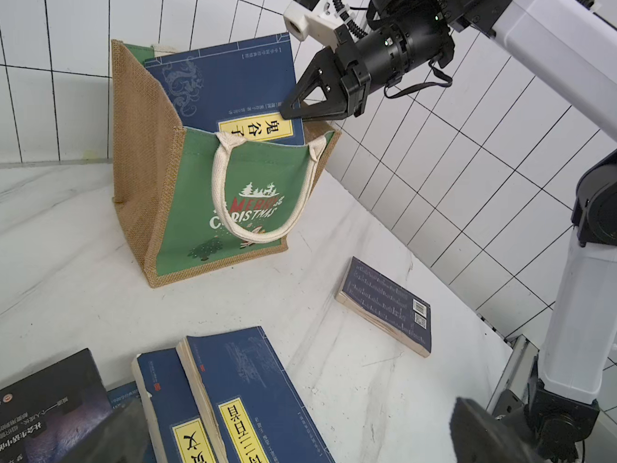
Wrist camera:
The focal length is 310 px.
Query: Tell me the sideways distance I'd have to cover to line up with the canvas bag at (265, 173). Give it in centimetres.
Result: left 3.3cm
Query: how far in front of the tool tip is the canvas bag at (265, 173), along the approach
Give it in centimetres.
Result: approximately 32.6cm
